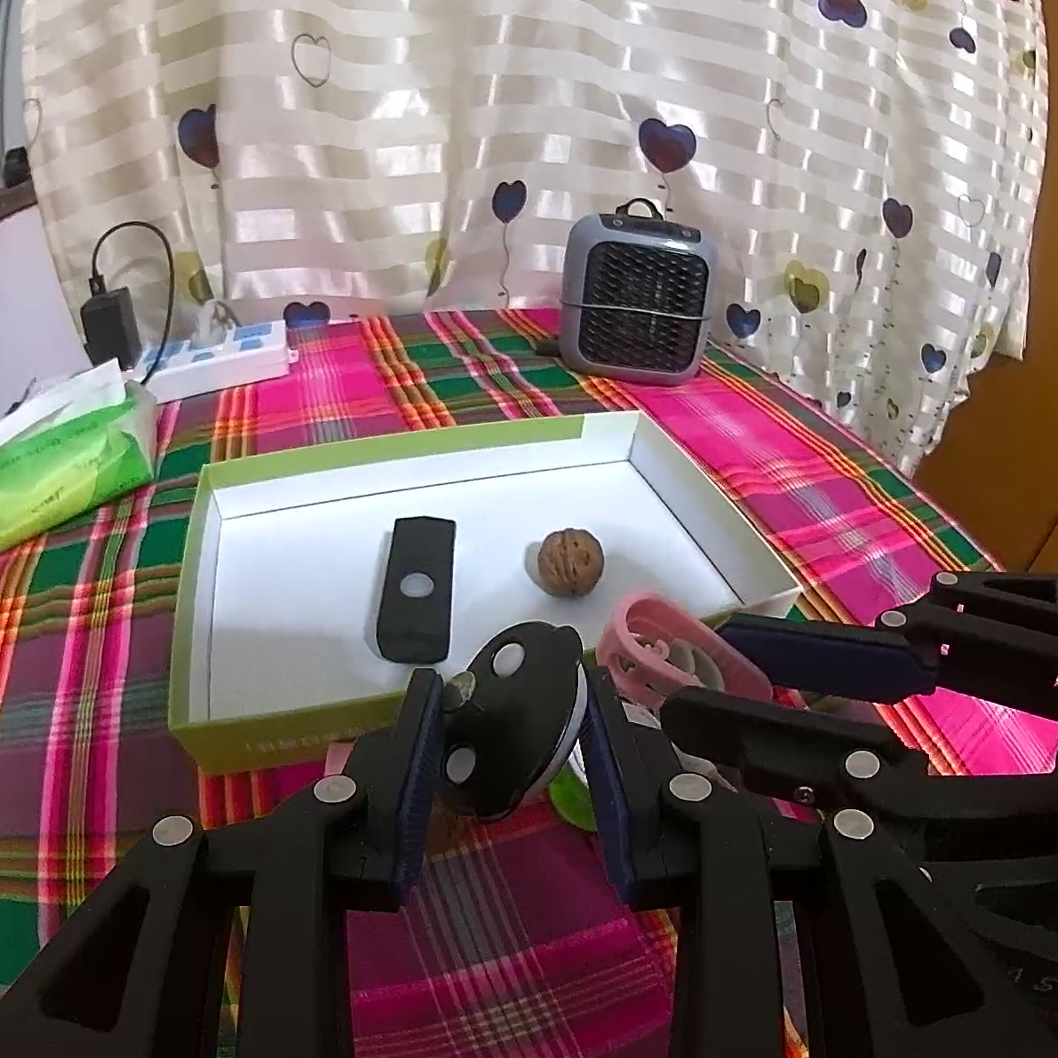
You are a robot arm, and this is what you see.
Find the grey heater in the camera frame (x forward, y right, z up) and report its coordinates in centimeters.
[36.5, 9.7, 19.6]

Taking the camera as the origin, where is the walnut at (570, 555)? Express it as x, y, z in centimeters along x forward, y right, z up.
[23.0, 2.6, -0.5]

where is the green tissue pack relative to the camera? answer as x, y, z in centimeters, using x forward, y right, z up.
[24.7, -25.7, 5.7]

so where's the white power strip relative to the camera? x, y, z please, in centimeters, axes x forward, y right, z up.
[37.9, -20.1, 15.1]

